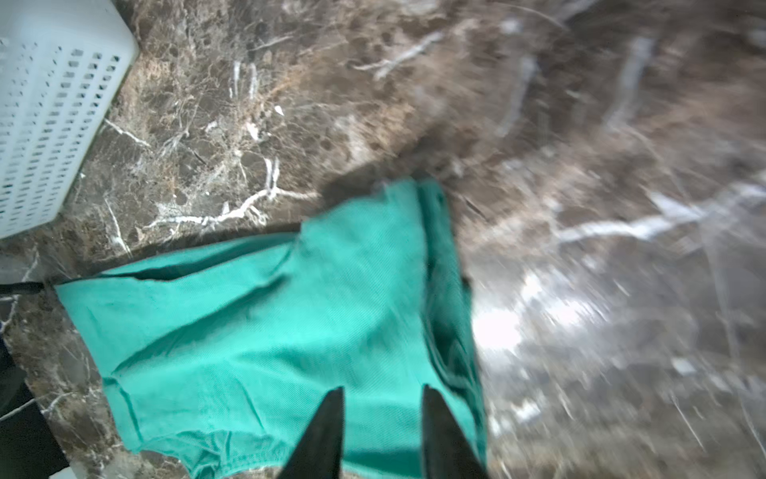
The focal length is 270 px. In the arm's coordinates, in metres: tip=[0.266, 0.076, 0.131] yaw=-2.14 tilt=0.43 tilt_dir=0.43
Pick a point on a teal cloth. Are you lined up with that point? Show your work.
Teal cloth: pixel (224, 331)
Spot straight below the gripper: (438, 279)
Gap right in the image ≈ -0.177 m
Gap up in the image ≈ -0.057 m
Image right, in the arm's axes = (cos(yaw), sin(yaw)) = (cos(-2.14), sin(-2.14)) = (-0.539, -0.842)
Image up, in the arm's axes = (-sin(yaw), cos(yaw)) = (0.842, -0.539)
Move = gap right × image right + gap up × image up = -0.177 × (-0.539, -0.842) + (-0.057) × (0.842, -0.539) = (0.047, 0.180) m
New position = tip + move = (0.266, 0.076) + (0.047, 0.180) = (0.313, 0.256) m
Distance to move = √(0.047² + 0.180²) = 0.186 m
Lined up (within 0.02 m)? 0.186 ≥ 0.02, so no
